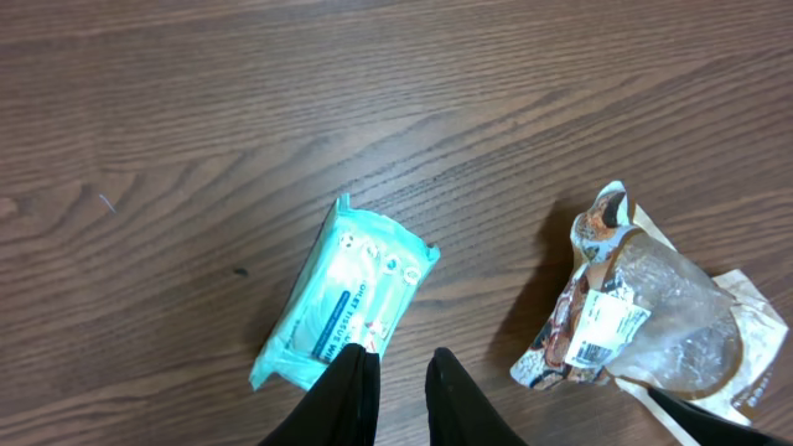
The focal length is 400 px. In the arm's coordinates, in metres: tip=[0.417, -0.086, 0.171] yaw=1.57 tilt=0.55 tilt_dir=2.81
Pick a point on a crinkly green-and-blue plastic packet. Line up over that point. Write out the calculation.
Crinkly green-and-blue plastic packet: at (369, 262)
Going straight down, the gripper lands at: (346, 294)
Offset right in the picture ≈ 0.015 m
Offset up in the picture ≈ 0.020 m
Picture right, in the arm's axes = (cos(yaw), sin(yaw)) = (cos(1.57), sin(1.57)) = (0.001, 1.000)
Picture up, in the arm's axes = (-sin(yaw), cos(yaw)) = (-1.000, 0.001)
Move = offset right × picture right + offset up × picture up = 0.015 × (0.001, 1.000) + 0.020 × (-1.000, 0.001) = (-0.020, 0.015) m
New position = tip + move = (0.417, -0.086) + (-0.020, 0.015) = (0.397, -0.071) m
Length of the move = √((-0.020)² + 0.015²) = 0.025 m
Lined up already (within 0.02 m)? 0.025 ≥ 0.02, so no
